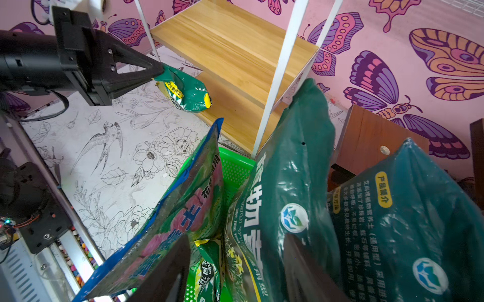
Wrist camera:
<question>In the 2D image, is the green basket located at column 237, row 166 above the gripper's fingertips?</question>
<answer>yes</answer>
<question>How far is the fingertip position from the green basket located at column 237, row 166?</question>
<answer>276 millimeters</answer>
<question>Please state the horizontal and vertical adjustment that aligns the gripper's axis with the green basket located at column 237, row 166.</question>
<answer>left by 2 millimeters and down by 110 millimeters</answer>
